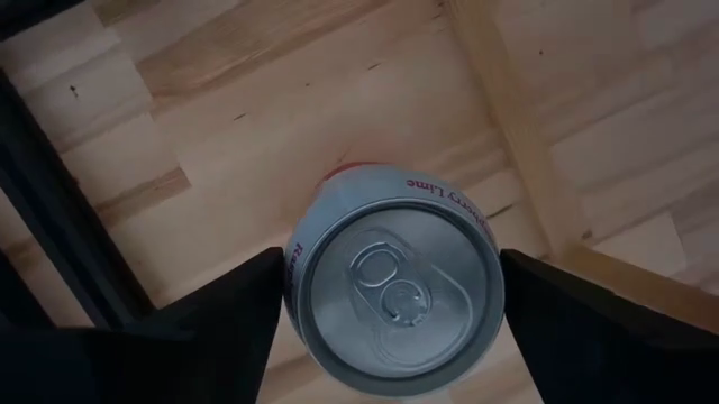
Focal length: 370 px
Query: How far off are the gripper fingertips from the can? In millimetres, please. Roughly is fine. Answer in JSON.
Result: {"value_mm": 16}
